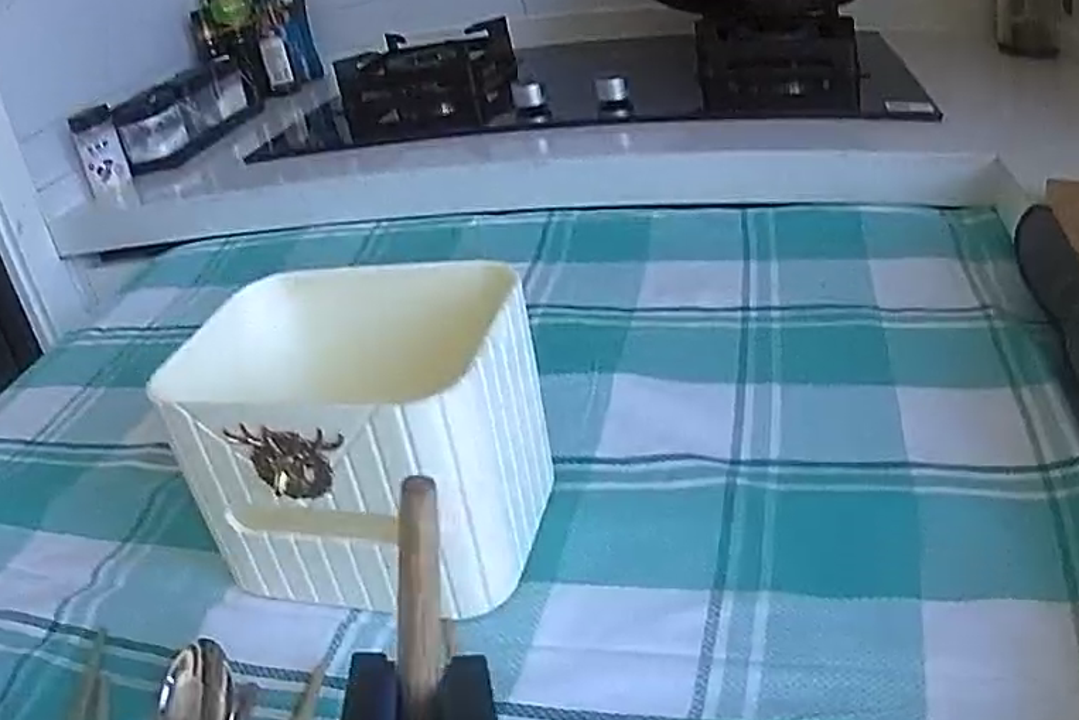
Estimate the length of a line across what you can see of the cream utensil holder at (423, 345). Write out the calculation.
True span ≈ 18.0 cm
Opposite edges: (339, 269), (360, 607)
Span in pixels = √((360 - 339)² + (607 - 269)²) = 339 px
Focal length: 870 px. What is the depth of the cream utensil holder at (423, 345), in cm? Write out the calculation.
Distance = focal length × true span / span in pixels = 870 × 18.0 / 339 = 46.2 cm
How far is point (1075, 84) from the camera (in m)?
0.708
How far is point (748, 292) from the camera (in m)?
0.595
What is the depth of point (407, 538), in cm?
14.4
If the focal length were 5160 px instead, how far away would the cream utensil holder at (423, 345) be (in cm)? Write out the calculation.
Distance = focal length × true span / span in pixels = 5160 × 18.0 / 339 = 274.0 cm
